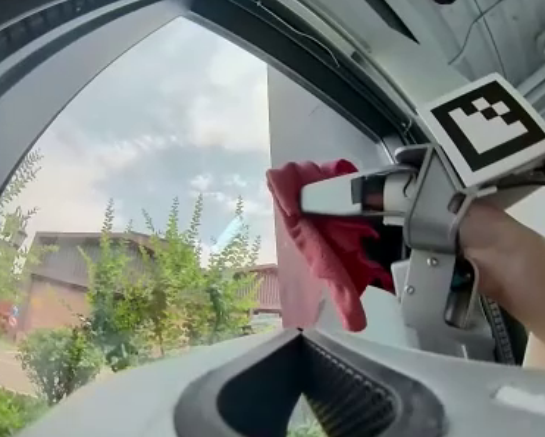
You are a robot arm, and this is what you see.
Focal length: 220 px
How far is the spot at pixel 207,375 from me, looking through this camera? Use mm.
approx. 66 millimetres

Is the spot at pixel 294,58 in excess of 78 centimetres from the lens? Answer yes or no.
no

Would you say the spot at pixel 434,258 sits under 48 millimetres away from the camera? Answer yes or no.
no

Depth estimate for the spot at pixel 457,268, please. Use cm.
approx. 10.2 centimetres

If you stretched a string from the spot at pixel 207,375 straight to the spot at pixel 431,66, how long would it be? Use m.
approx. 0.999 metres

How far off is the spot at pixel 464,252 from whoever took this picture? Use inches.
approx. 3.9 inches

